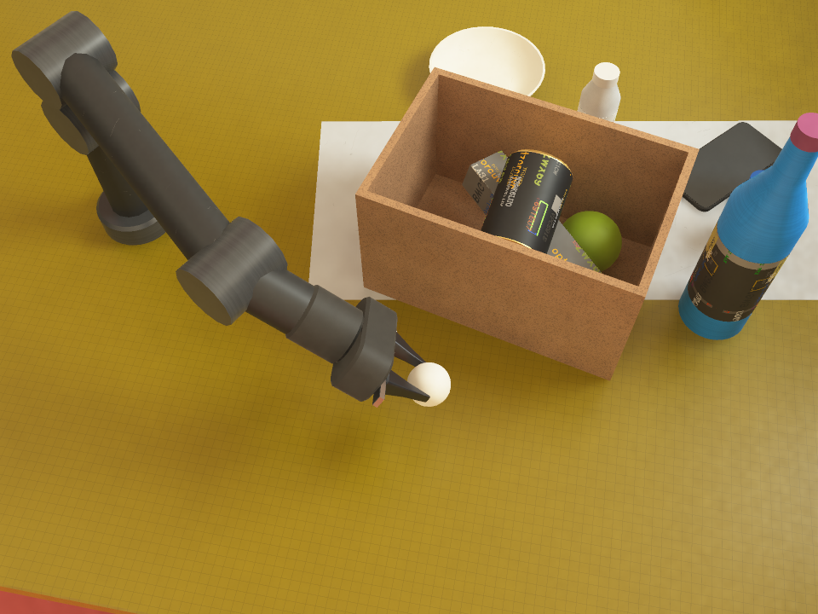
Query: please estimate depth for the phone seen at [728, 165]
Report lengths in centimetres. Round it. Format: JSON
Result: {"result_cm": 109}
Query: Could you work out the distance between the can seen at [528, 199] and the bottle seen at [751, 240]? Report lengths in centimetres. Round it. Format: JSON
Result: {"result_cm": 22}
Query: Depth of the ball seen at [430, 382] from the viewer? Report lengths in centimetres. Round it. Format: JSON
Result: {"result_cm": 81}
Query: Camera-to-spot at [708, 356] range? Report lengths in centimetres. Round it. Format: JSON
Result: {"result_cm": 95}
